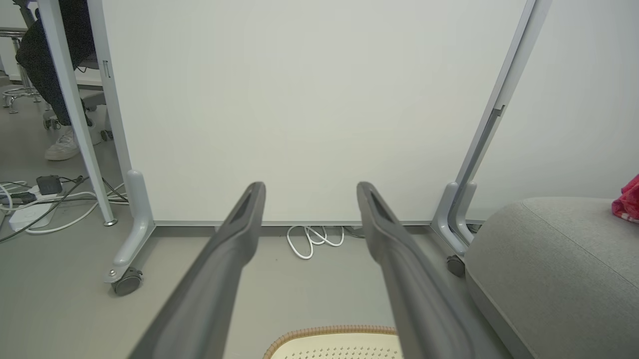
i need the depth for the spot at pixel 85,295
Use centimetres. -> 55.5
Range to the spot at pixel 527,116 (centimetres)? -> 73.1
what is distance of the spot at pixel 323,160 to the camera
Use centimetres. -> 69.3
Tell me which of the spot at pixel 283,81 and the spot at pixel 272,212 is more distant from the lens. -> spot at pixel 272,212
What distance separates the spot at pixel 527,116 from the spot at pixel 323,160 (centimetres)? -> 64.6
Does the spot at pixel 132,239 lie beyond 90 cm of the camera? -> no
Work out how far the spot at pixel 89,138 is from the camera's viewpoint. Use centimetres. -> 68.6
